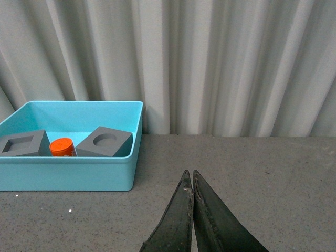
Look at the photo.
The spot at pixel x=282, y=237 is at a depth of 35.4 centimeters.
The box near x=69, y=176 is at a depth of 40.6 centimeters.
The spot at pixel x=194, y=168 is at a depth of 49.7 centimeters.
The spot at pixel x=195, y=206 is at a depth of 8.1 centimeters.
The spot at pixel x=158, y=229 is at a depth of 6.3 centimeters.
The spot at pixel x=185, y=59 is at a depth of 53.2 centimeters.
